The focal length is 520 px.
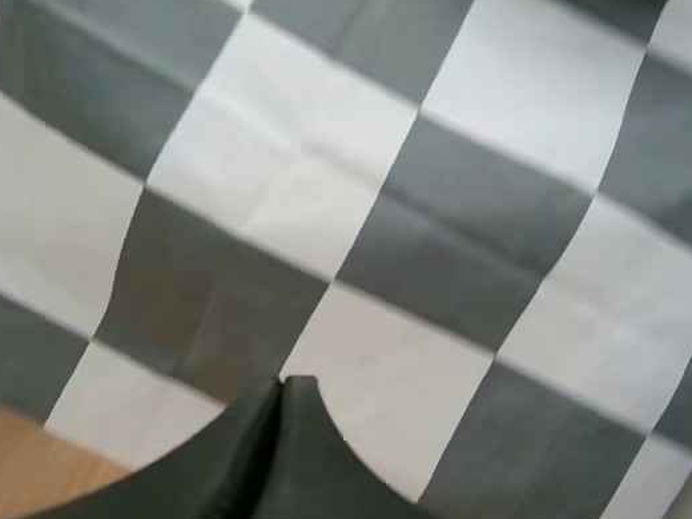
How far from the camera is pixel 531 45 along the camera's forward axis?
0.411m

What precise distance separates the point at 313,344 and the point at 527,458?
21.8cm

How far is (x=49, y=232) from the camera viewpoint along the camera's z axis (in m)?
0.408

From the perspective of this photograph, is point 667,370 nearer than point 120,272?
No

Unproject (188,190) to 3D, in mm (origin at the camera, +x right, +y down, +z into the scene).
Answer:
(-119, -52, 387)

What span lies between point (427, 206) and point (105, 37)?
271 mm

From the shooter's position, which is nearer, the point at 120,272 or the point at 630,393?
the point at 120,272

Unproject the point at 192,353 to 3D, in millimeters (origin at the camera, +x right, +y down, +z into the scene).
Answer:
(-127, 78, 427)

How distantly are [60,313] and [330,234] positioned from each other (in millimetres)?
234

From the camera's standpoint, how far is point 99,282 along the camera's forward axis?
0.416 metres

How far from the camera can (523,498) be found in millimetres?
458

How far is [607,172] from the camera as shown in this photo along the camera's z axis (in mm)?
424

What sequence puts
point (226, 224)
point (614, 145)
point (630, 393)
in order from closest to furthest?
point (226, 224), point (614, 145), point (630, 393)

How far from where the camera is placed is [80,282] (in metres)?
0.418

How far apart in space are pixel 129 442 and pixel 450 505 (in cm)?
28.3

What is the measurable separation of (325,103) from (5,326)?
1.043 feet

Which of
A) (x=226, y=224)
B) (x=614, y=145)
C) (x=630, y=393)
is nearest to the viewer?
(x=226, y=224)

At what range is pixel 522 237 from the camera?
0.420 m

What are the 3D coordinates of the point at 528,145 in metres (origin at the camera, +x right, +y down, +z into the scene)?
(0.148, -0.092, 0.414)

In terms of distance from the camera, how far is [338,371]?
0.424 metres

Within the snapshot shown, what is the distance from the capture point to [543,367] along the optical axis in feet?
1.457

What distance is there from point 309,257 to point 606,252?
25.0 centimetres
